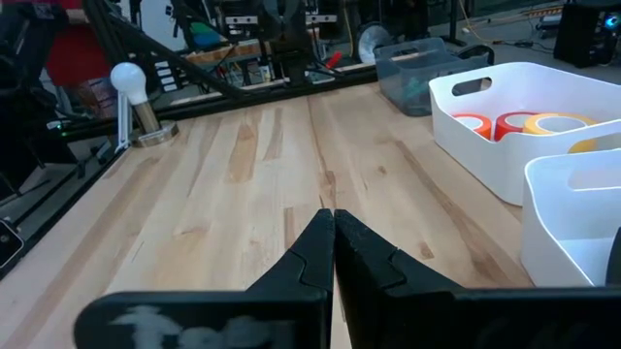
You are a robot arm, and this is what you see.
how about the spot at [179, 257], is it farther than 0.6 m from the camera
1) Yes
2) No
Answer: 2) No
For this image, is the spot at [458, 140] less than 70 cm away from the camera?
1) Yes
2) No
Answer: 1) Yes
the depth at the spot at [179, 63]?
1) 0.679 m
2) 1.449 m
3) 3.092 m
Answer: 1) 0.679 m
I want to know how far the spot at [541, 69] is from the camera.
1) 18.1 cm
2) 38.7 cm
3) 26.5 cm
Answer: 2) 38.7 cm
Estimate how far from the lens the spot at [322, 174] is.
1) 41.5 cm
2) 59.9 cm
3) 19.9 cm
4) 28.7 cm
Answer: 1) 41.5 cm
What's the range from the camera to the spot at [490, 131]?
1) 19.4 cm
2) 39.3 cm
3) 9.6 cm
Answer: 2) 39.3 cm
